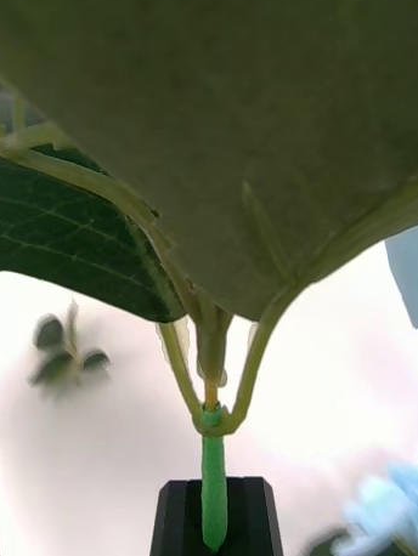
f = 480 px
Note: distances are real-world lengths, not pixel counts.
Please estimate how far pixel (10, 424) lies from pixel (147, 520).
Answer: Approximately 21.8 centimeters.
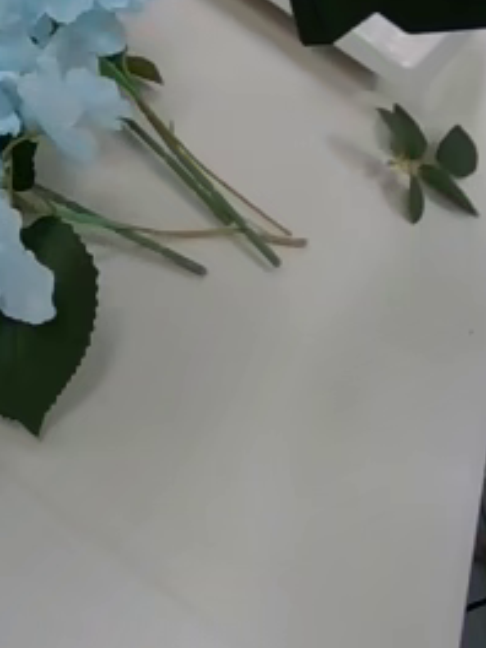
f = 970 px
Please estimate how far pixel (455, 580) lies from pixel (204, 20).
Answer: Approximately 43.9 centimeters.
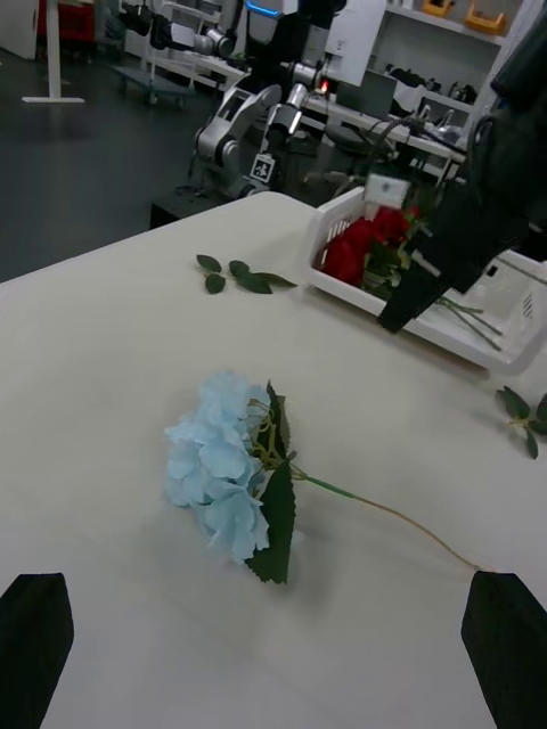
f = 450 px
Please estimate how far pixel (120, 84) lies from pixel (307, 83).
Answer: Approximately 421.9 centimeters.
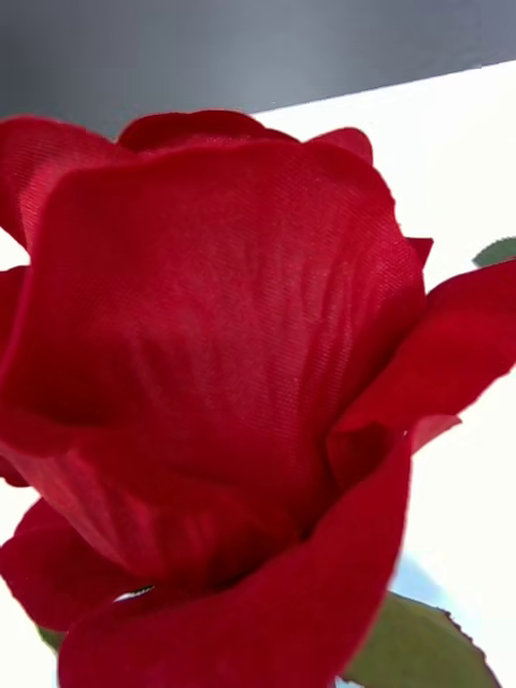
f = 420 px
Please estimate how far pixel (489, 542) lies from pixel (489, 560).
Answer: Approximately 1.1 centimeters.
